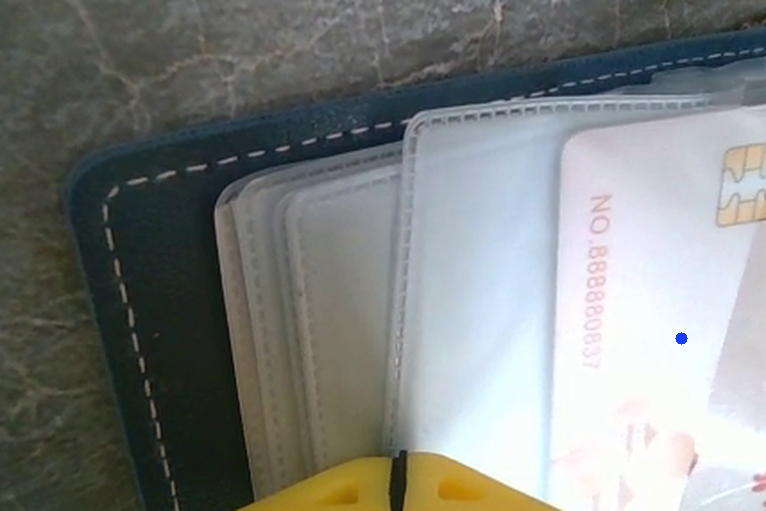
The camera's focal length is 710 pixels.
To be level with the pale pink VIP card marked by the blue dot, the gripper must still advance 0.016 meters.
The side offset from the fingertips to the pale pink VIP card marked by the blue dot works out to 0.041 meters to the right.
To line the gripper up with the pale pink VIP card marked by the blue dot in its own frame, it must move 0.014 meters up.
